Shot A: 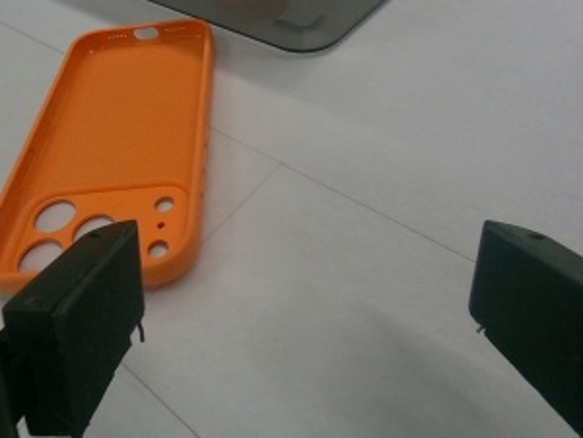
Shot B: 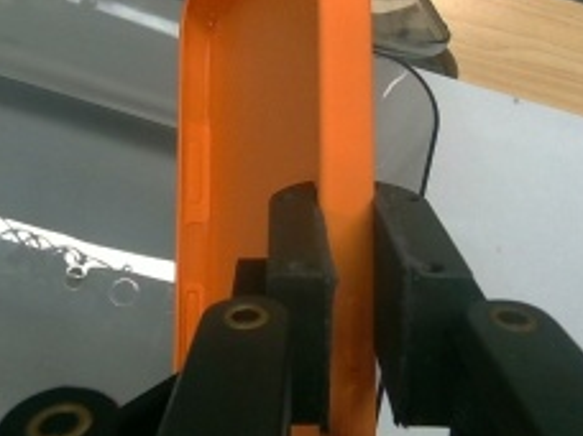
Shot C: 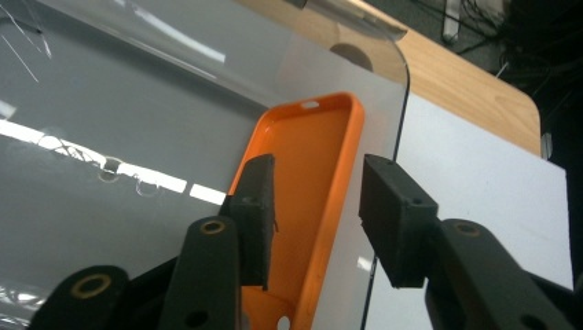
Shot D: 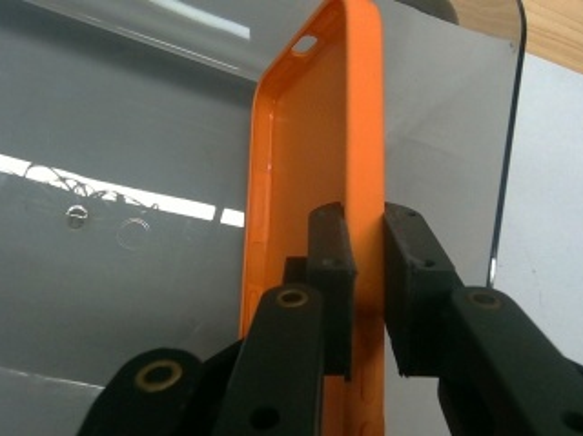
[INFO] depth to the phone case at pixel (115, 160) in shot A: 6.8 inches
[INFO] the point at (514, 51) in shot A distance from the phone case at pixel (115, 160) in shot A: 7.4 inches
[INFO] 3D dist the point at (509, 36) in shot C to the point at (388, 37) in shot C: 68.2 inches
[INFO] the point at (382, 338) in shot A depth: 5.1 inches
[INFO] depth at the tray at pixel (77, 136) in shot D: 6.6 inches
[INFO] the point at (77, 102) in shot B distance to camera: 10.5 inches
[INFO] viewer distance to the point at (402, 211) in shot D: 3.8 inches
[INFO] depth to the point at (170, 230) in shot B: 10.0 inches
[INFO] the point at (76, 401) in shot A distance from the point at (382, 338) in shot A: 3.5 inches
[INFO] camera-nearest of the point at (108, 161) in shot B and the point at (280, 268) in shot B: The point at (280, 268) in shot B
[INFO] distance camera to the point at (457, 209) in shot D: 7.5 inches
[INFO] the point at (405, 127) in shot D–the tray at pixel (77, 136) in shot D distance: 5.8 inches
